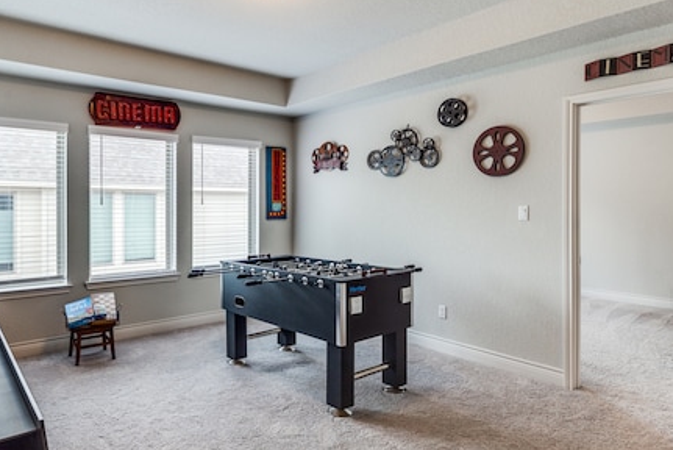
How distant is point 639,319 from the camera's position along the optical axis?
5918mm

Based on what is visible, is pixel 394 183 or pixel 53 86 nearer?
pixel 53 86

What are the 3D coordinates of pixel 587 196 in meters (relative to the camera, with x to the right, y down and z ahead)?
(3.58, -0.43, 7.29)

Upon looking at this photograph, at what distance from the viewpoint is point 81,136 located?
4073 millimetres

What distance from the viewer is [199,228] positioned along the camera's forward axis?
4993mm

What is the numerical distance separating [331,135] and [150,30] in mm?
2359

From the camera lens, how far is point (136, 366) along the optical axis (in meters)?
3.67

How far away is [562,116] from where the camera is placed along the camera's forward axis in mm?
3612

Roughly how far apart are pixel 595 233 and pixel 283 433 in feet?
20.0

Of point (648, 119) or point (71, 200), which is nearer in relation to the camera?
point (71, 200)

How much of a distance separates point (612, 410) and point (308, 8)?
131 inches

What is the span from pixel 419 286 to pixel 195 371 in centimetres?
218

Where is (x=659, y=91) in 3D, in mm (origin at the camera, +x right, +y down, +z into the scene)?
(2017, -850, 3221)

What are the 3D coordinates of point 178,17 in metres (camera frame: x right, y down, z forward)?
(-1.17, -1.52, 3.30)

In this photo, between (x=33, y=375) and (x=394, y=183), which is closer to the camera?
(x=33, y=375)

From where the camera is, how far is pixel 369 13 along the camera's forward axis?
3.40 metres

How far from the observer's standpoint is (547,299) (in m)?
3.75

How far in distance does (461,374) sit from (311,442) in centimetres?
164

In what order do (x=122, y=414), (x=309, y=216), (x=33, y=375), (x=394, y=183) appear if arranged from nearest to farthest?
(x=122, y=414) < (x=33, y=375) < (x=394, y=183) < (x=309, y=216)

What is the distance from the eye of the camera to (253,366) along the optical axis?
378cm

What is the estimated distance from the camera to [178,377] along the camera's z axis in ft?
11.4

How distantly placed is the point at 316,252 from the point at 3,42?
3685mm

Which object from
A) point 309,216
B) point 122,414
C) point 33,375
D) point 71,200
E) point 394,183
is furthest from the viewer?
point 309,216
